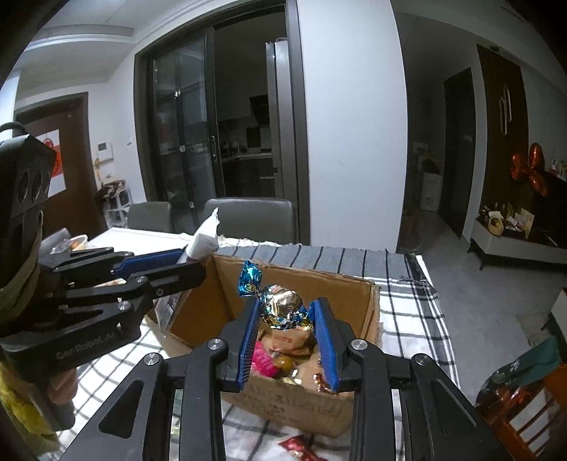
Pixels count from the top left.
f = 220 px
What's the depth to the spot at pixel 333,415?
(a) 0.13 metres
(b) 0.06 metres
Answer:
(a) 0.13 metres
depth from camera for the spot at pixel 441,263
(a) 0.42 metres
(b) 0.83 metres
(c) 1.67 metres
Answer:
(c) 1.67 metres
When you look at this photo, can you tell me which of the two, the spot at pixel 345,98 or the spot at pixel 257,68, is positioned farther away from the camera that took it?
(a) the spot at pixel 257,68
(b) the spot at pixel 345,98
Answer:
(a) the spot at pixel 257,68
What distance is the spot at pixel 348,172 from the camera at?
(a) 2.55 metres
(b) 0.58 metres
(c) 5.36 metres
(d) 1.21 metres
Answer:
(d) 1.21 metres
What's the camera depth reading for the spot at pixel 376,300?
(a) 0.21 metres
(b) 0.31 metres
Answer:
(a) 0.21 metres
Estimate depth: the spot at pixel 377,217.
(a) 1.86 metres
(b) 2.69 metres
(c) 1.29 metres
(d) 0.89 metres
Answer:
(c) 1.29 metres
